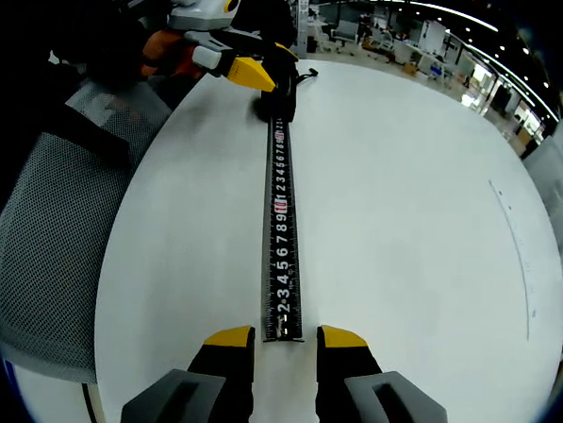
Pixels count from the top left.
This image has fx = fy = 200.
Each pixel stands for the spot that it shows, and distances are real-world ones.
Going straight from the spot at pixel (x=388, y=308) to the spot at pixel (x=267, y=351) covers 4 inches.
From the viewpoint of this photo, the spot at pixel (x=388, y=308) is 5 inches away.
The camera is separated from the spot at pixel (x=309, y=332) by 5 inches.
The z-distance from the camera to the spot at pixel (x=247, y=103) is 10 inches.
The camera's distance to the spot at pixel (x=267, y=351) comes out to 4 inches.
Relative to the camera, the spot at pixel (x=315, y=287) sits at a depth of 5 inches.
